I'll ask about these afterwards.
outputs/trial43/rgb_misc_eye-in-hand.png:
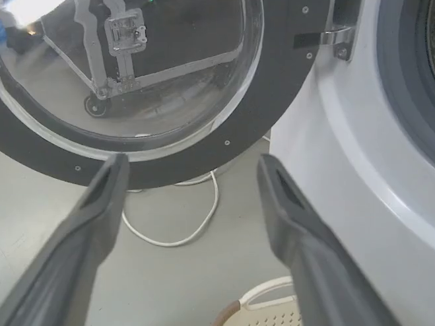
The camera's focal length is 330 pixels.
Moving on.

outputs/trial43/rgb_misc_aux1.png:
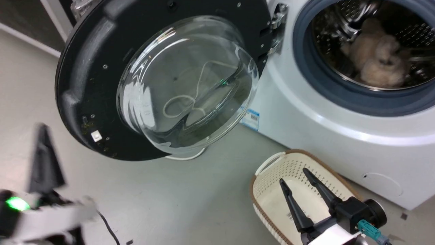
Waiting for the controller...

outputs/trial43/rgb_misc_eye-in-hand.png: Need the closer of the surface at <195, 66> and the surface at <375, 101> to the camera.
the surface at <195, 66>
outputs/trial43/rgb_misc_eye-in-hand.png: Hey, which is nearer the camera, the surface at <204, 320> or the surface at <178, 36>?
the surface at <178, 36>
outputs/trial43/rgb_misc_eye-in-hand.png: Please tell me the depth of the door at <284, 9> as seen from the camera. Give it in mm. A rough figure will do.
approximately 362 millimetres
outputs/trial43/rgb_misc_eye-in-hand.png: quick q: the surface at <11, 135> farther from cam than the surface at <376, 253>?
no
